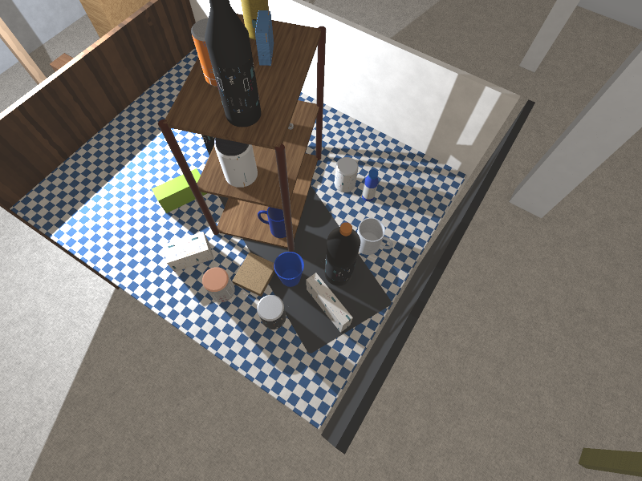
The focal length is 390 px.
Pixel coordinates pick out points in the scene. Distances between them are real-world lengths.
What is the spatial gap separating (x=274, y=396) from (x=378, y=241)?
0.534 metres

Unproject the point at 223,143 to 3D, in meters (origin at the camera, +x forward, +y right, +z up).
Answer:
(0.938, -0.233, 0.233)

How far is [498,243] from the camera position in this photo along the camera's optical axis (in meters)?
2.232

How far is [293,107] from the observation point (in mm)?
856

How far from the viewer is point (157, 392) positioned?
185.5 centimetres

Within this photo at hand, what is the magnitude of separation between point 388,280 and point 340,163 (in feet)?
1.346

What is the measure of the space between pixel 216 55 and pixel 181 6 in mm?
1065

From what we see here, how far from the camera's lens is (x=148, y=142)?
1447 mm

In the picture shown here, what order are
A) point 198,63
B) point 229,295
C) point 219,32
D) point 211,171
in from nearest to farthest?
point 219,32 → point 198,63 → point 211,171 → point 229,295

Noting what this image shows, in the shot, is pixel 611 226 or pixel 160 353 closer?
pixel 160 353

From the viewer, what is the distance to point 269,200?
104.6cm

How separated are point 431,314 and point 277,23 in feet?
5.155

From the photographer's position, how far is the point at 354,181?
52.28 inches

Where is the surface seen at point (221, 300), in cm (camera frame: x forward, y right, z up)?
(117.1, -29.5, -17.8)

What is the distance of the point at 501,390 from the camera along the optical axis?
1892 millimetres

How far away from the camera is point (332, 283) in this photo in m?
1.216

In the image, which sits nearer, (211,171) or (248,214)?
(211,171)
